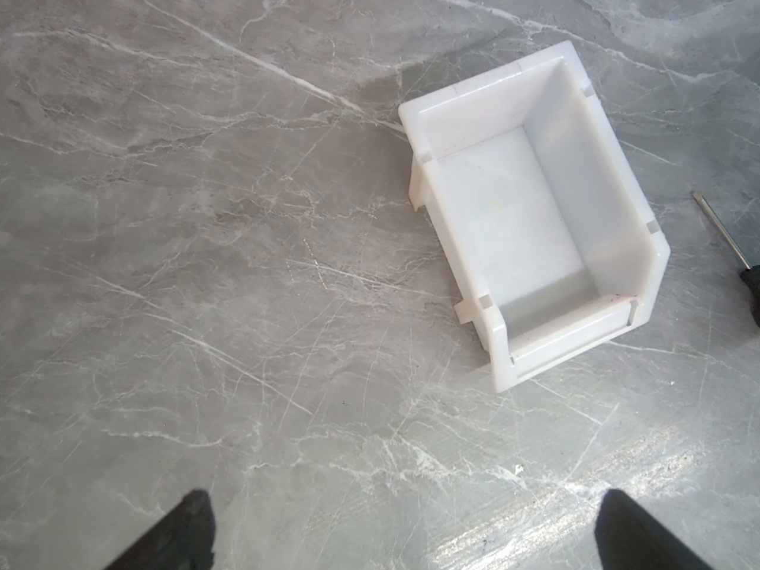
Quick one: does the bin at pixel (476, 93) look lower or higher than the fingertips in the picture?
higher

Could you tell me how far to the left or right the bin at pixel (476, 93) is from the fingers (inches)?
right 1.6 in

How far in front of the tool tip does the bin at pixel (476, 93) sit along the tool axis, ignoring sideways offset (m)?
0.216 m

